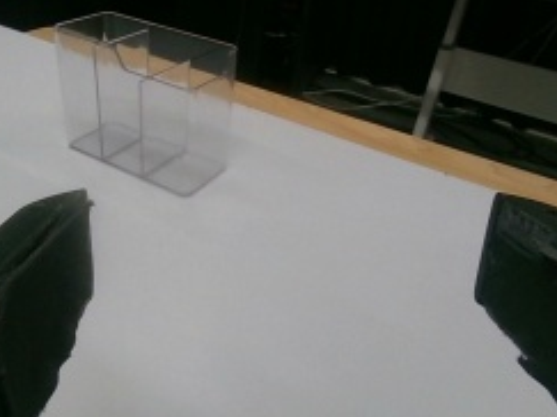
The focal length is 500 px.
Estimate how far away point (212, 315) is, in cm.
28.1
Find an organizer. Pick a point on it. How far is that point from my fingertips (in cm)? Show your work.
Where the fingertips would meet: pixel (274, 225), depth ≈ 11.2 cm
Organizer: pixel (170, 117), depth ≈ 34.1 cm
Ahead = object depth - fingertip depth = 34.1 - 11.2 = 22.9 cm
Right of the fingertips ≈ -5.3 cm
Down from the fingertips ≈ -6.0 cm
Straight-line distance = √(ahead² + right² + down²) = √(22.9² + (-5.3)² + (-6.0)²) = 24.3 cm
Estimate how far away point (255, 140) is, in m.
0.46
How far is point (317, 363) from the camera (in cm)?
26.0
